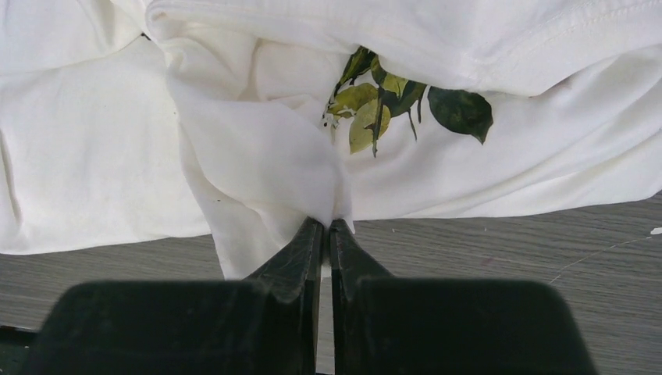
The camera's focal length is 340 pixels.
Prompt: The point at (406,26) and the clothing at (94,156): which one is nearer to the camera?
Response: point at (406,26)

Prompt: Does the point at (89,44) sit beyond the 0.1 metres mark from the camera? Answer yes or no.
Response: Yes.

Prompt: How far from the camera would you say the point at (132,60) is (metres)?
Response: 0.179

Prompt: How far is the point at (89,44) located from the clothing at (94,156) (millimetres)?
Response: 66

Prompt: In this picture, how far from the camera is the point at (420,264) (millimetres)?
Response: 216

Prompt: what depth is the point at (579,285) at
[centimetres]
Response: 21.6

